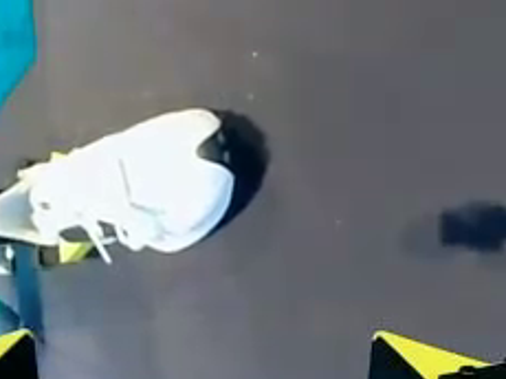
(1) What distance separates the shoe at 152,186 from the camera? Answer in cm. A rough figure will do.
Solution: 34 centimeters
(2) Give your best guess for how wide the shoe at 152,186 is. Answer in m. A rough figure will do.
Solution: 0.09 meters
